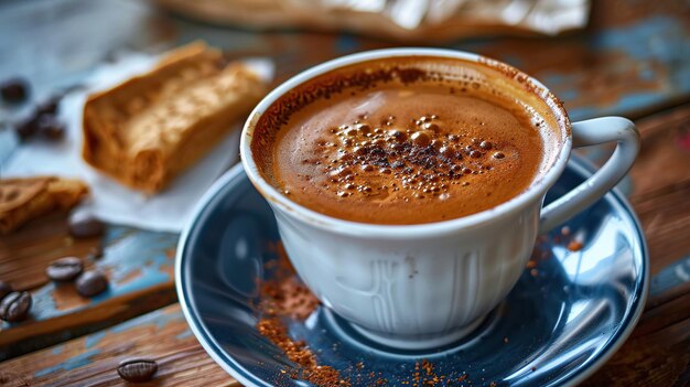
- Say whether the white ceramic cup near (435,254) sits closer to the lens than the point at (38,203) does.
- yes
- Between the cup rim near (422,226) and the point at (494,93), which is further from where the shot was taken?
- the point at (494,93)
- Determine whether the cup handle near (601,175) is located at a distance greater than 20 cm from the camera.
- yes
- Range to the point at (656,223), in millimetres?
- 325 mm
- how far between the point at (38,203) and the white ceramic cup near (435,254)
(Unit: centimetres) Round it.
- 16 cm
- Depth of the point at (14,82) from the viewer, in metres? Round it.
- 0.42 m
